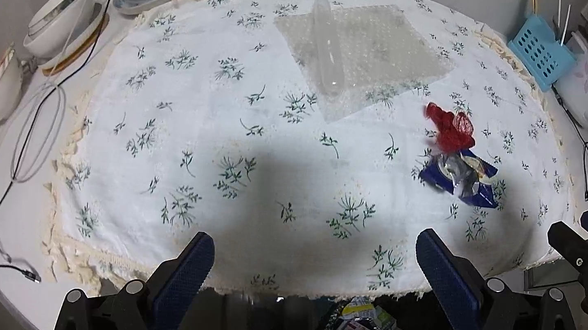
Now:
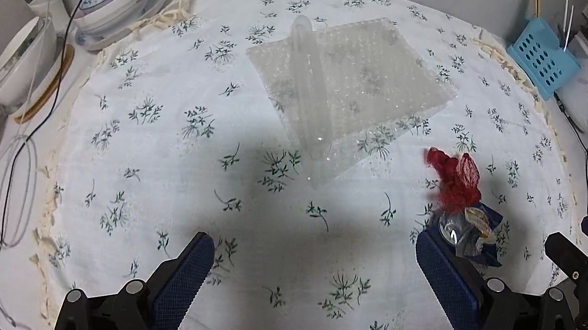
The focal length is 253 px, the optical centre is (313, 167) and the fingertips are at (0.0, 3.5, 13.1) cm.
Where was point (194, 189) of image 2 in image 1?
[222, 117]
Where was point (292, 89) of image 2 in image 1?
[312, 50]
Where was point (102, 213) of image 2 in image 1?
[129, 138]
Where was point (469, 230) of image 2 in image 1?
[466, 178]
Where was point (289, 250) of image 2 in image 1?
[303, 171]
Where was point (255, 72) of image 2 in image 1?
[280, 36]
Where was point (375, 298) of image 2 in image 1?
[380, 223]
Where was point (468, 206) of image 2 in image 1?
[464, 152]
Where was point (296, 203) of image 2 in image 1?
[311, 133]
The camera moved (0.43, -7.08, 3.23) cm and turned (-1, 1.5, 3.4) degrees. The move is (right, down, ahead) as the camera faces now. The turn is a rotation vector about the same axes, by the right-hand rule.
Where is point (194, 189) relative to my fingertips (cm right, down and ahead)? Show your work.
In image 1: (222, 117)
Lens distortion: too large to triangulate
Estimated depth ≈ 21.4 cm
Right of the camera ≈ -11.0 cm
Down from the camera ≈ 2.1 cm
From the fingertips = (right, down, depth) - fingertips = (-11.0, 2.1, 21.4) - (0.0, 3.5, 13.1) = (-11.0, -1.4, 8.3) cm
Between the fingers? no
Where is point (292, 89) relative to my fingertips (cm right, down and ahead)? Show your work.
In image 1: (312, 50)
Lens distortion: too large to triangulate
Estimated depth ≈ 26.9 cm
Right of the camera ≈ -2.4 cm
Down from the camera ≈ -8.6 cm
From the fingertips = (right, down, depth) - fingertips = (-2.4, -8.6, 26.9) - (0.0, 3.5, 13.1) = (-2.4, -12.1, 13.8) cm
Between the fingers? no
